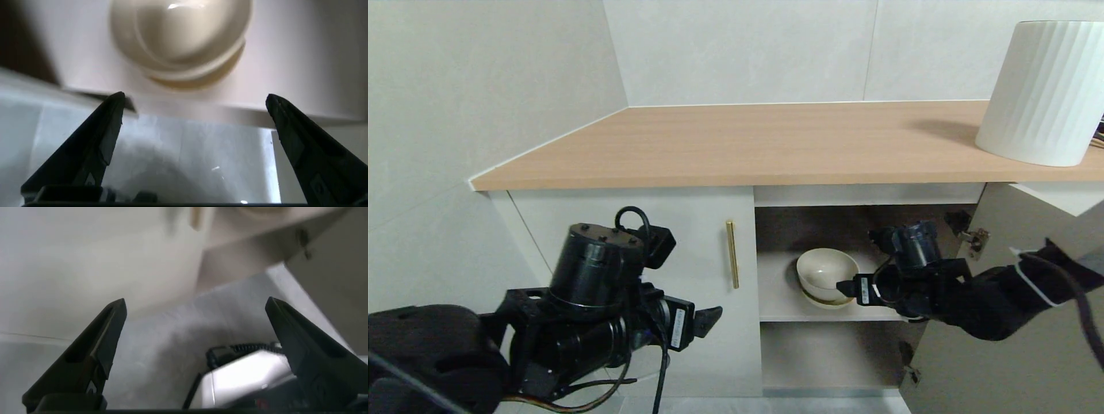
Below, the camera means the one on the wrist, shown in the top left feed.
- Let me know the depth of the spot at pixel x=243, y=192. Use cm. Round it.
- Maybe 59 cm.
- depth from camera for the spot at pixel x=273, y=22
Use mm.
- 238 mm from the camera.
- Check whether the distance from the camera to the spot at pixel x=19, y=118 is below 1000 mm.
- yes
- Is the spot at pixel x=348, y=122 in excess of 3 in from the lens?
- yes
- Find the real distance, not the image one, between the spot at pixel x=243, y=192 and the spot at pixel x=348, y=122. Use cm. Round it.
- Roughly 45 cm.
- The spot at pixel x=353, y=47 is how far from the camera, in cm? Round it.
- 22 cm from the camera.
